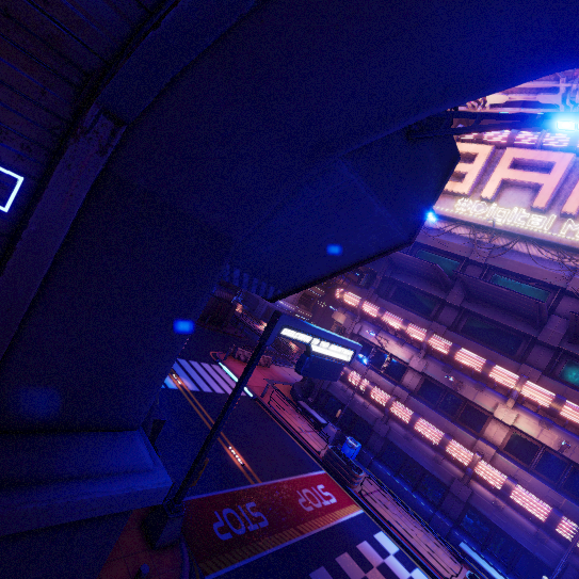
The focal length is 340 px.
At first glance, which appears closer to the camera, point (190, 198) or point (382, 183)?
point (190, 198)

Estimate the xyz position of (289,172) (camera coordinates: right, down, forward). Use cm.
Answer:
(-1, -180, 519)

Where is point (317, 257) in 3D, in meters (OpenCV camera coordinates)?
(0.75, -0.90, 9.57)

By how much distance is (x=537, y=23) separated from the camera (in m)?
3.27

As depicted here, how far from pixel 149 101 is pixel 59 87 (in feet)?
3.00

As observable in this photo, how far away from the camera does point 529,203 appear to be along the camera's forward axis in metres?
20.2

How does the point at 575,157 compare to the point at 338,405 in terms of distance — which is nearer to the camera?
the point at 575,157

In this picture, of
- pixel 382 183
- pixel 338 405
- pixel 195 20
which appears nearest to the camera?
pixel 195 20

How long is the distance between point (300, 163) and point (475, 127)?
389 centimetres

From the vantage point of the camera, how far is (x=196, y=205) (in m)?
5.00

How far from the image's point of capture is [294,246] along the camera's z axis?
8.92 m

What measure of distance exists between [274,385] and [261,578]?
17.3 meters

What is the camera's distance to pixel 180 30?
114 inches

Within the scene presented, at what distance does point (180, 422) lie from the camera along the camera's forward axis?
1589 cm

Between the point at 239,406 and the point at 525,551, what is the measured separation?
52.2ft

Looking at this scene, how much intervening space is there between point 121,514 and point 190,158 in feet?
20.2

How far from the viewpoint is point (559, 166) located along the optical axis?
19.3 meters

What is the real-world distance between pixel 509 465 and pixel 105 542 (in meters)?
19.5

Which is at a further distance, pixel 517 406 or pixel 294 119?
pixel 517 406

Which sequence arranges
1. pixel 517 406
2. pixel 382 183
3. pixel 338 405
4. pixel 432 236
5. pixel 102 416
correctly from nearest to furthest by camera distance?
pixel 102 416
pixel 382 183
pixel 517 406
pixel 432 236
pixel 338 405

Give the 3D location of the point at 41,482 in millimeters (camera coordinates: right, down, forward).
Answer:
(-3513, 2722, 4673)

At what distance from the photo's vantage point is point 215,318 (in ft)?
118

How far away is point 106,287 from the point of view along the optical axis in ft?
15.3
